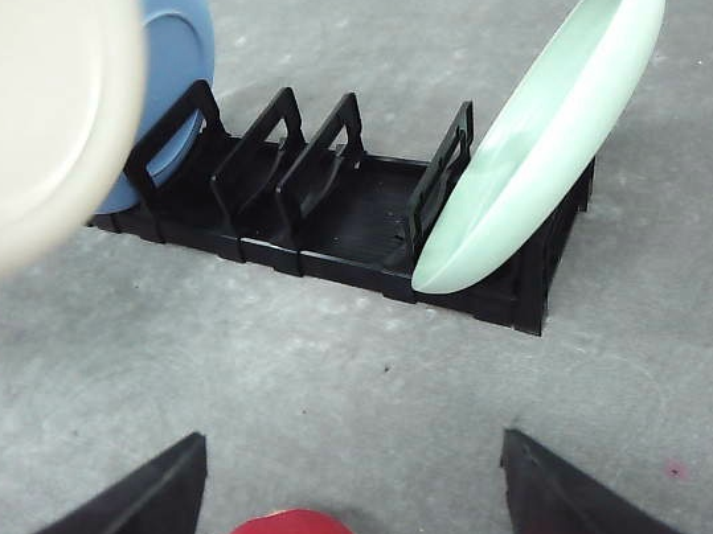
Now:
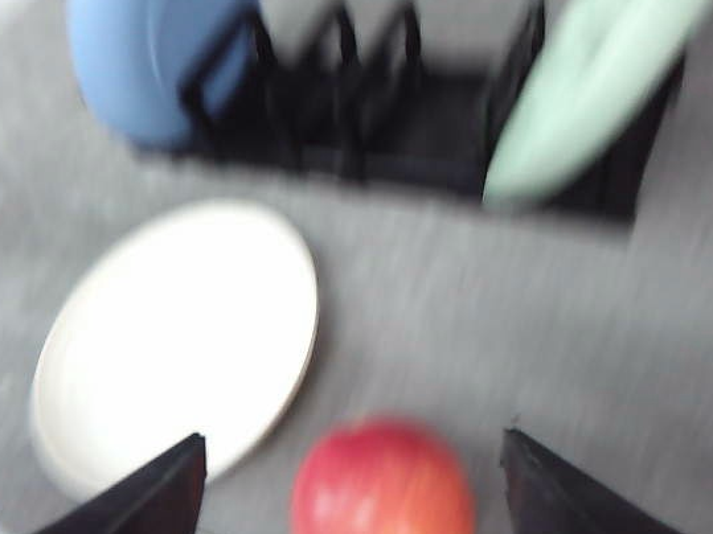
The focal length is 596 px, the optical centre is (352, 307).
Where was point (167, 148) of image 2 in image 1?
[106, 218]
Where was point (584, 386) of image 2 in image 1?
[495, 478]
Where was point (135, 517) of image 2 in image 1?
on the gripper
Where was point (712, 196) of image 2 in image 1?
[612, 304]
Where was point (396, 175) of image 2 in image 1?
[330, 262]
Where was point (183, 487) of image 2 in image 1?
on the gripper
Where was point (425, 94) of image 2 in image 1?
[361, 189]
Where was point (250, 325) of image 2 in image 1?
[174, 401]
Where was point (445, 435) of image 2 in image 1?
[361, 523]
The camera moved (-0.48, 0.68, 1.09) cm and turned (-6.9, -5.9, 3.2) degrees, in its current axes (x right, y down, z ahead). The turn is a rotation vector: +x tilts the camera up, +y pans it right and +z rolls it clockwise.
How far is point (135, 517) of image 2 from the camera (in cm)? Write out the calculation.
In image 1: it moves with the camera, so can't triangulate
Depth by eye ≈ 9.1 cm
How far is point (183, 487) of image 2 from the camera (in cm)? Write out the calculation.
In image 1: it moves with the camera, so can't triangulate
Depth by eye ≈ 10.8 cm
